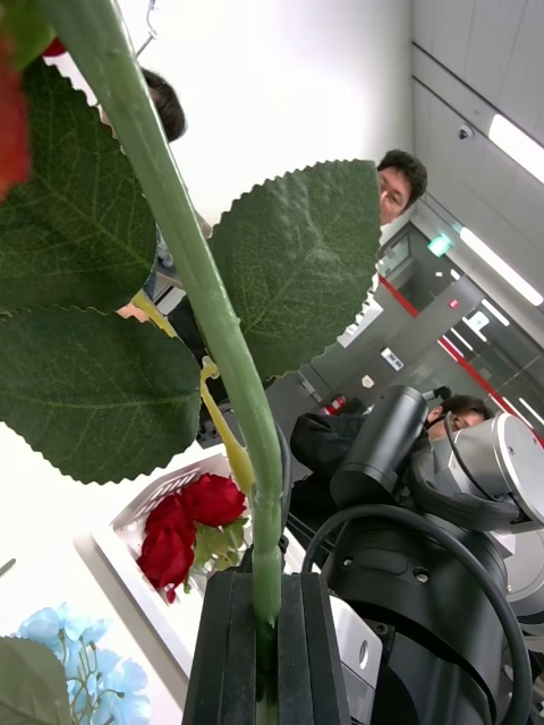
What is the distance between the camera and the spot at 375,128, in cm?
It's roughly 370.1 cm from the lens.
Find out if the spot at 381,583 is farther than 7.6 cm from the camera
Yes.
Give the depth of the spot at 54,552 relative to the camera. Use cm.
51.6 cm, roughly.
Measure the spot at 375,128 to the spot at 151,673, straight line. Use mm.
Straight line: 4085 mm.
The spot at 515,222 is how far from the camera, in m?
Looks like 3.986 m.
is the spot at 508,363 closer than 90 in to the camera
No.
